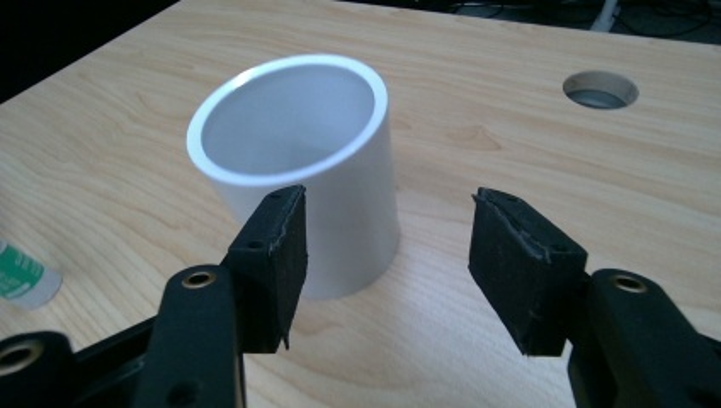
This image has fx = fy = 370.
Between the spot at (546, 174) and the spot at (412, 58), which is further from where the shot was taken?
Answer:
The spot at (412, 58)
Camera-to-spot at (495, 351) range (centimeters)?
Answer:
17.2cm
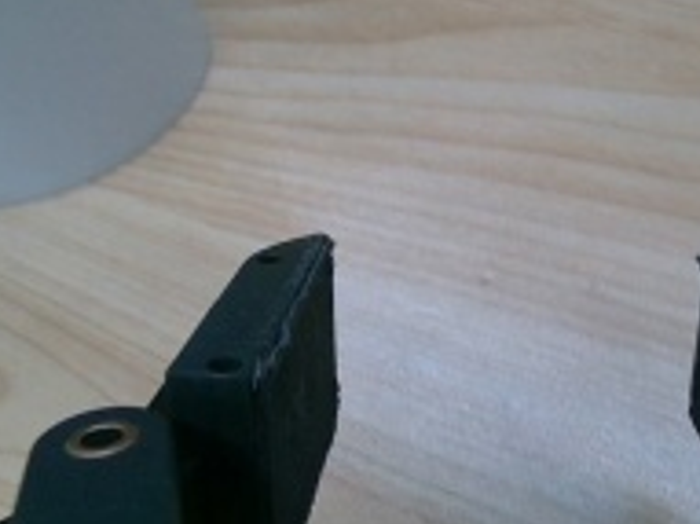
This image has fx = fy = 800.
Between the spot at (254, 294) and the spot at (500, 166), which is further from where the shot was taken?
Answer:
The spot at (500, 166)
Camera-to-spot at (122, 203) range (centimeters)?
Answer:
17.9cm
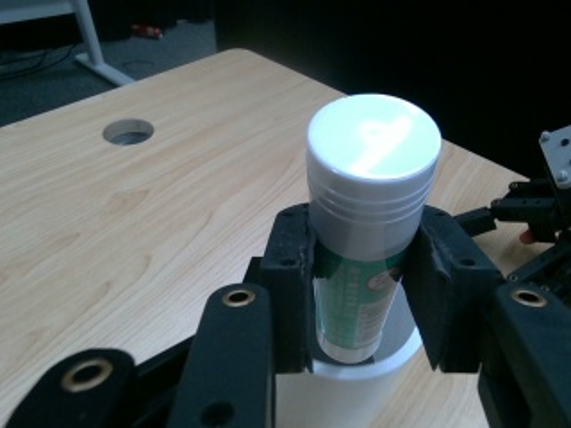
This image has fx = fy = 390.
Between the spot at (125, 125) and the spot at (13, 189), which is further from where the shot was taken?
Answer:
The spot at (125, 125)
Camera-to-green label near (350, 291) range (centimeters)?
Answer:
10.0cm
